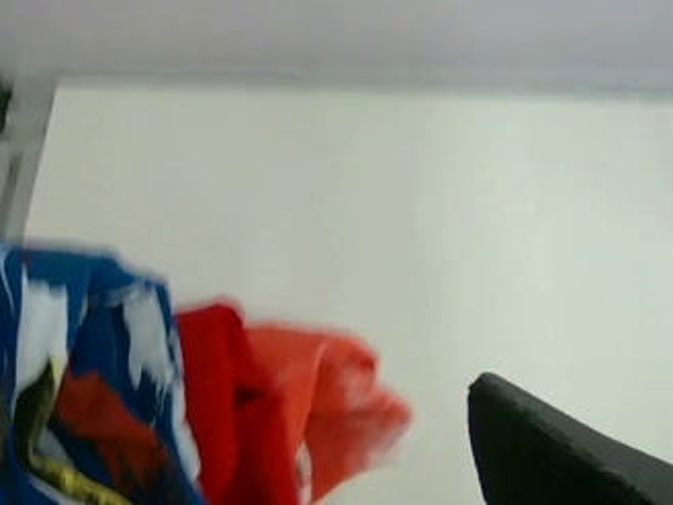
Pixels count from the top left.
**Question:** For this image, determine the depth of the spot at pixel column 348, row 461. (in meters) A rough figure will do.
**Answer:** 0.32 metres or so.

**Question:** In this picture, how far from the camera is the spot at pixel column 234, row 395, in meters? A rough figure will do.
**Answer:** About 0.30 metres.

**Question:** For this image, determine the depth of the spot at pixel column 491, row 281. (in meters) A rough figure will do.
**Answer:** 0.52 metres, roughly.

